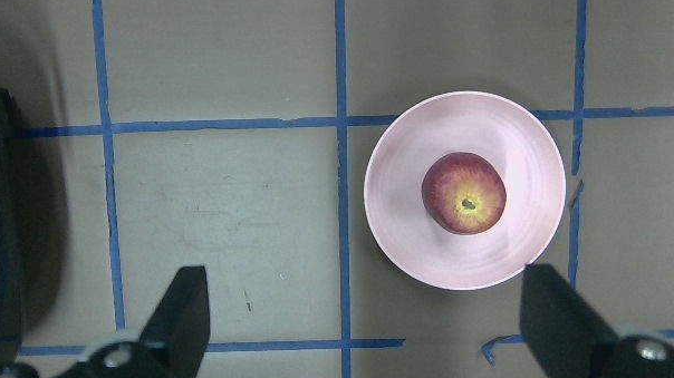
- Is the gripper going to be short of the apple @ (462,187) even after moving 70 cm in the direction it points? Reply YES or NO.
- NO
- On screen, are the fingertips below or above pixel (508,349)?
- above
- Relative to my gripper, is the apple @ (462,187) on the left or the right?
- right
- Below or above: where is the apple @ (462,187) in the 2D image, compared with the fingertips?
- above
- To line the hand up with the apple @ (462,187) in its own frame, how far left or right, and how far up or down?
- 10.2 cm right, then 5.4 cm down
